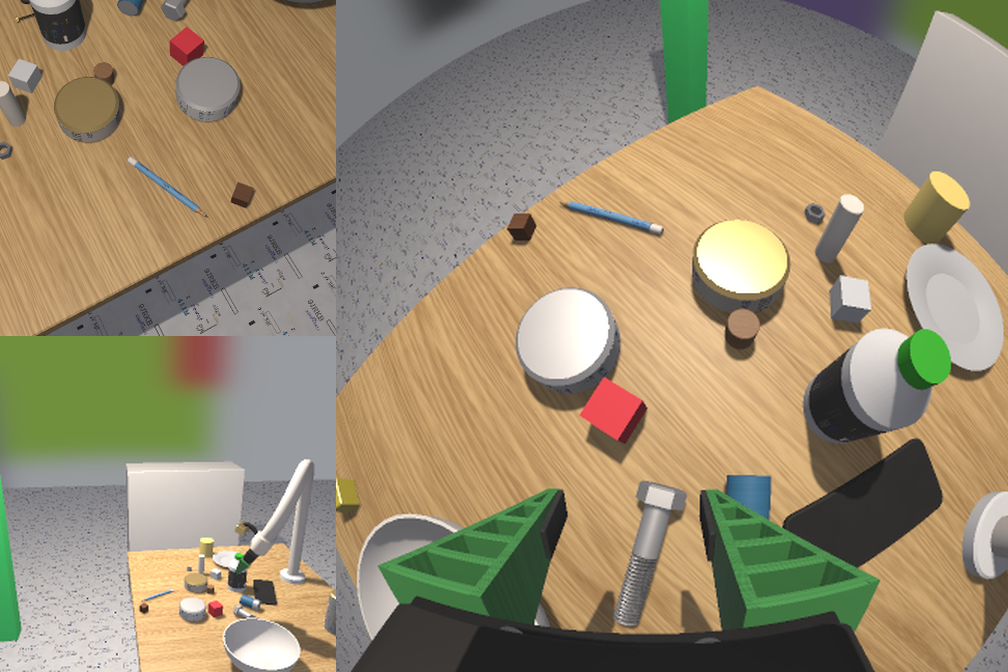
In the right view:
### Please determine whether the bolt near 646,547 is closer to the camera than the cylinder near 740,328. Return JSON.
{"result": true}

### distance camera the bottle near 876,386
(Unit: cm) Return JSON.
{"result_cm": 17.0}

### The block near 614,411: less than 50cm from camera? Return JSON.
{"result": true}

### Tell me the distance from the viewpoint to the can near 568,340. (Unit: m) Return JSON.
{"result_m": 0.261}

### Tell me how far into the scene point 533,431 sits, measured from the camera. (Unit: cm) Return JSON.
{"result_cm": 26.9}

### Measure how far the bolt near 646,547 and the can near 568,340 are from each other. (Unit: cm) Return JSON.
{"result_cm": 16.5}

